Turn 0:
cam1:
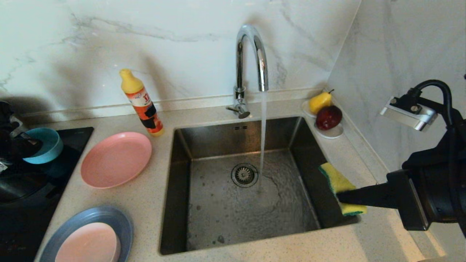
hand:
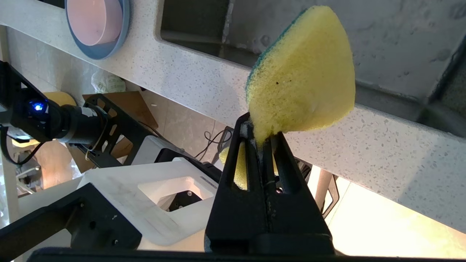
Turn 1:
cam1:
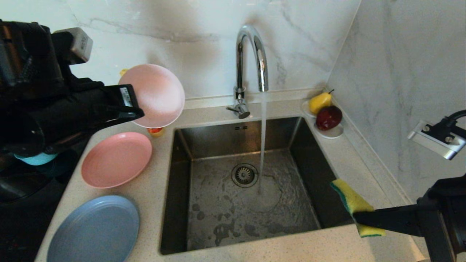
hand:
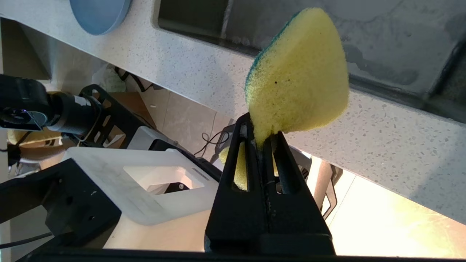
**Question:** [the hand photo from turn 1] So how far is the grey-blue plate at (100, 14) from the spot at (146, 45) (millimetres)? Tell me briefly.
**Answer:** Estimated: 146 millimetres.

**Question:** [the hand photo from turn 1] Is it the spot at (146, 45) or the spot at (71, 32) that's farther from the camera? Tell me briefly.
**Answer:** That would be the spot at (71, 32).

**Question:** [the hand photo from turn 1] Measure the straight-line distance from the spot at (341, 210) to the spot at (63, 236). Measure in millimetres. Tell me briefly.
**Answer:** Somewhere around 1209 millimetres.

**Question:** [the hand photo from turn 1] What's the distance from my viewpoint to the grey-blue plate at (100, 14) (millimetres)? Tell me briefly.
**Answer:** About 498 millimetres.

